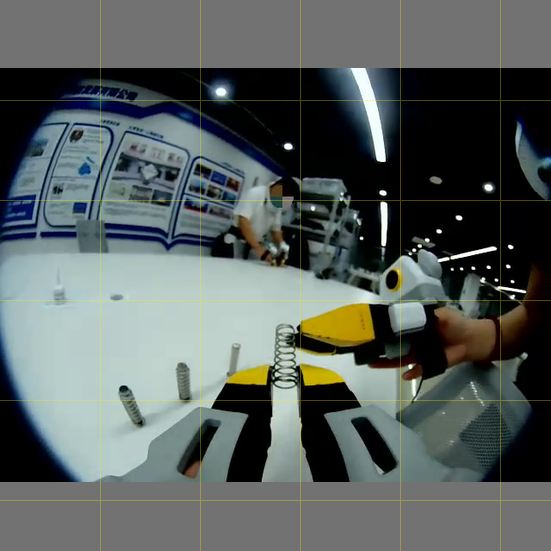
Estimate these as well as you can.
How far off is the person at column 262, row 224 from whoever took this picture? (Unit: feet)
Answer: 5.0
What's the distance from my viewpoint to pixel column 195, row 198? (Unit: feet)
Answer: 6.6
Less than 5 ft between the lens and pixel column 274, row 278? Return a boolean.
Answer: True
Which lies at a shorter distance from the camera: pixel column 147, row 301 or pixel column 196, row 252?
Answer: pixel column 147, row 301
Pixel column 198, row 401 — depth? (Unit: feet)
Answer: 0.6
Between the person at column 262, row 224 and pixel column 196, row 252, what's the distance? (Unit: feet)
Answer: 4.2
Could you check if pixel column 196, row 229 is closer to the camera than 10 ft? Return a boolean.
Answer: True
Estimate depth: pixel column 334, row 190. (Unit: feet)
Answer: 7.1
